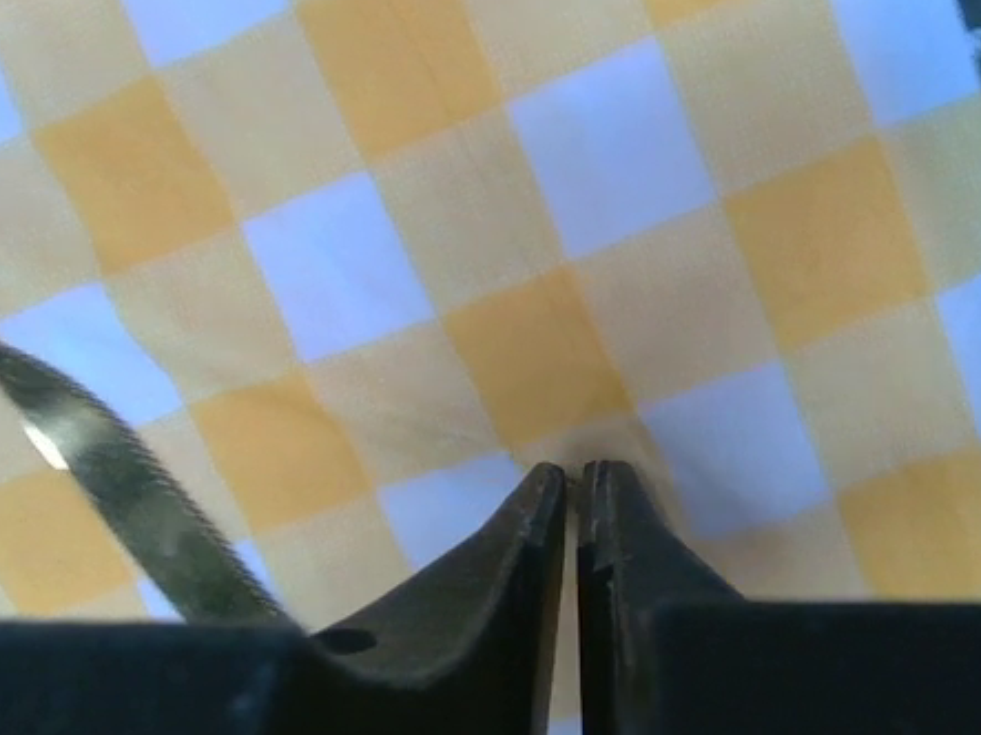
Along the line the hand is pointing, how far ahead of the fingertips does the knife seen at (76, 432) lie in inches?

Estimated 0.4 inches.

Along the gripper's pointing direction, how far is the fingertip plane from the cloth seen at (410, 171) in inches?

Roughly 1.3 inches ahead of the tips.

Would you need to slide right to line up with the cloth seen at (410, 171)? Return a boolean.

False

